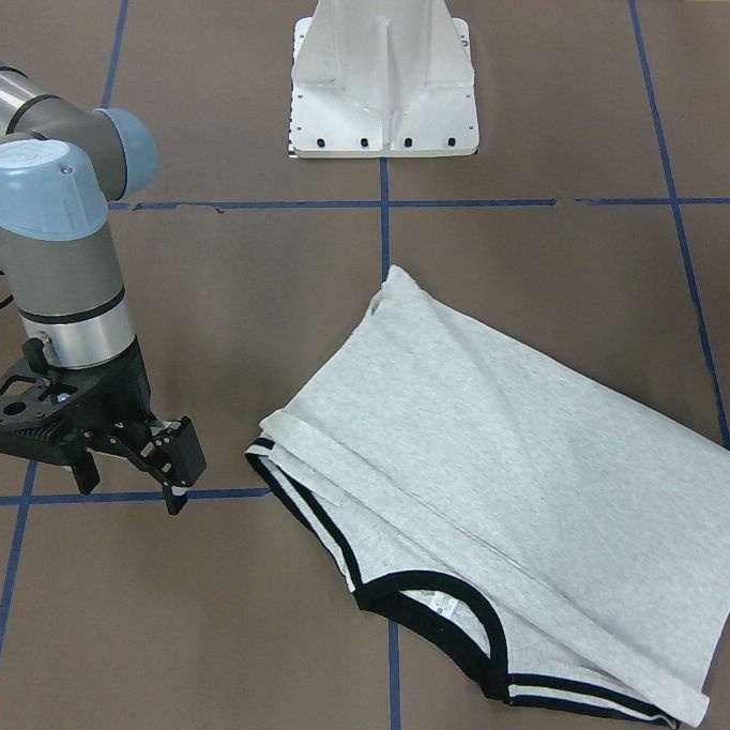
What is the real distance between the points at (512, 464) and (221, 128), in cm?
62.6
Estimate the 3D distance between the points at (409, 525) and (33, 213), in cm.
47.4
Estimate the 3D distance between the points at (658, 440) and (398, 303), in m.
0.341
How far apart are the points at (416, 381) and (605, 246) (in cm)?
32.8
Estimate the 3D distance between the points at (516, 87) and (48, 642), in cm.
94.0
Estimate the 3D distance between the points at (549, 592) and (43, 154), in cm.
59.5
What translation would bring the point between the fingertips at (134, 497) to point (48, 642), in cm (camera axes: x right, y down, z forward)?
-11.3, 15.7, 6.2
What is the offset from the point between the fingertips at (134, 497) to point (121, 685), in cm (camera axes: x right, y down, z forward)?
-3.3, 19.5, 4.9
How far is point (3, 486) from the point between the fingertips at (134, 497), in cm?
23.3
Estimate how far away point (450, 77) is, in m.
1.071
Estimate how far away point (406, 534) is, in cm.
80.8
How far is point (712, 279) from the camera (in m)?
0.973
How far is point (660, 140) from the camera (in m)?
1.069
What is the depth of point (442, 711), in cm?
73.9
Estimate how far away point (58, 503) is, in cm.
81.1
